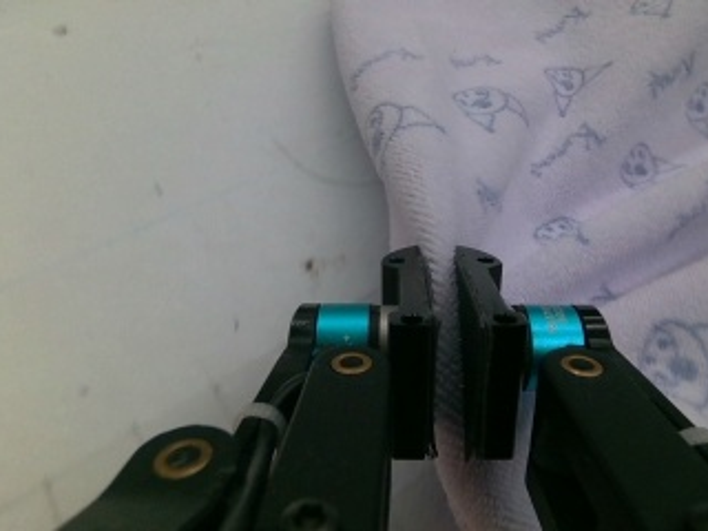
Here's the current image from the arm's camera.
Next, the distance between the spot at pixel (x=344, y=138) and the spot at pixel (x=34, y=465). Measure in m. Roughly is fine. 0.13 meters
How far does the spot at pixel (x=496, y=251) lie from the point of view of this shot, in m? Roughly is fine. 0.14 meters
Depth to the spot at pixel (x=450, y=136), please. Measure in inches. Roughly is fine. 6 inches
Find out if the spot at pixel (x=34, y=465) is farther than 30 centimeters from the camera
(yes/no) No
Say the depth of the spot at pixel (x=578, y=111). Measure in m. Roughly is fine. 0.17 meters
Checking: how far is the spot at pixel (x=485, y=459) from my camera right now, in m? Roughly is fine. 0.08 meters
